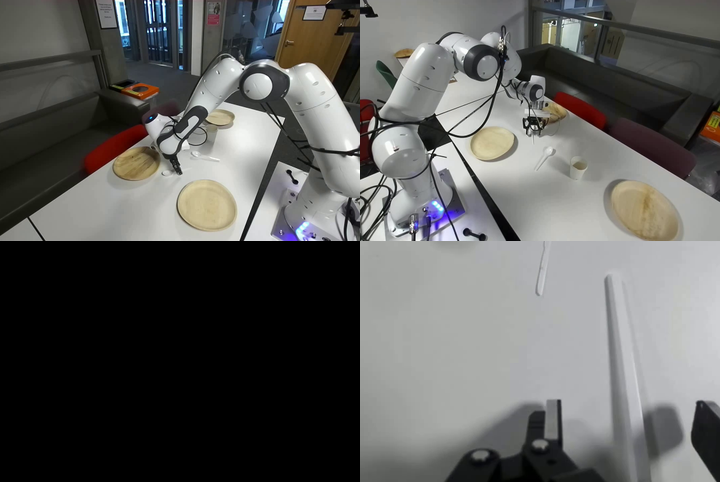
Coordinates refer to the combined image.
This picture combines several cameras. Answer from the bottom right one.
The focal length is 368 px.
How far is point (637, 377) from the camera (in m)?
0.173
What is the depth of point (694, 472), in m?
0.174
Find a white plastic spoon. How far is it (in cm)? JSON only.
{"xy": [623, 348], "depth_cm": 17.3}
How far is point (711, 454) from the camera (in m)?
0.142
